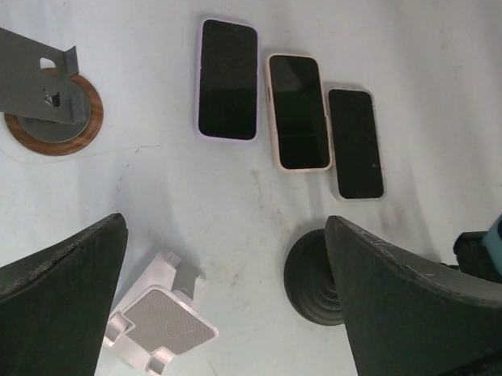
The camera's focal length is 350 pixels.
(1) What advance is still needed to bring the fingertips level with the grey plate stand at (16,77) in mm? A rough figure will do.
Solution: 151
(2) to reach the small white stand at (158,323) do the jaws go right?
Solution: Nope.
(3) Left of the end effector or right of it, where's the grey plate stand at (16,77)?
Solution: left
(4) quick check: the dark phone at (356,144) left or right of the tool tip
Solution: right
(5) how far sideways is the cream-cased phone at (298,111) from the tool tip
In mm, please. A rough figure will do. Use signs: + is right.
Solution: 90
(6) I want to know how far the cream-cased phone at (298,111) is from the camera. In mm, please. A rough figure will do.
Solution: 431
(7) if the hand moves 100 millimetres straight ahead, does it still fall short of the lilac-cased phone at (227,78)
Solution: Yep.
